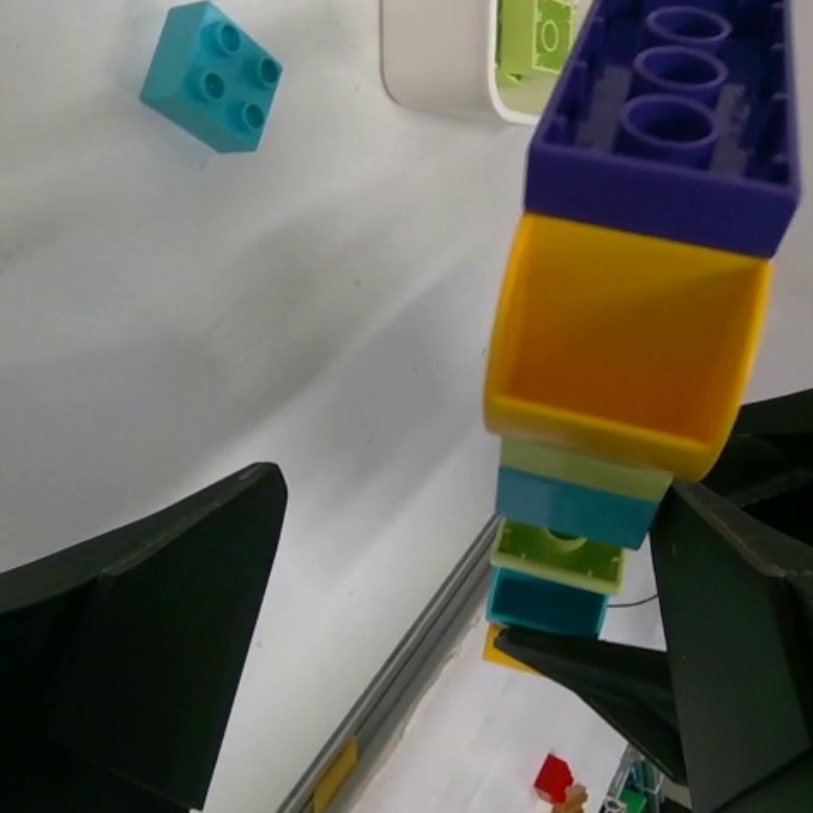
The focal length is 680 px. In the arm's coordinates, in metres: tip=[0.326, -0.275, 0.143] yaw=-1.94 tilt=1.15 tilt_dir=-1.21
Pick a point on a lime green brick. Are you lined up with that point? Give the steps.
Lime green brick: at (536, 551)
Where the gripper would land, going straight down: (453, 483)
Gap right in the picture ≈ 0.017 m
Gap up in the picture ≈ -0.020 m
Picture right, in the arm's axes = (cos(yaw), sin(yaw)) = (cos(-1.94), sin(-1.94)) = (-0.361, -0.933)
Picture up, in the arm's axes = (-sin(yaw), cos(yaw)) = (0.933, -0.361)
Move = gap right * picture right + gap up * picture up = 0.017 * (-0.361, -0.933) + (-0.020) * (0.933, -0.361) = (-0.025, -0.009) m
New position = tip + move = (0.326, -0.275) + (-0.025, -0.009) = (0.301, -0.284) m
Length of the move = sqrt((-0.025)^2 + (-0.009)^2) = 0.027 m
Lined up (within 0.02 m)? 0.027 >= 0.02, so no
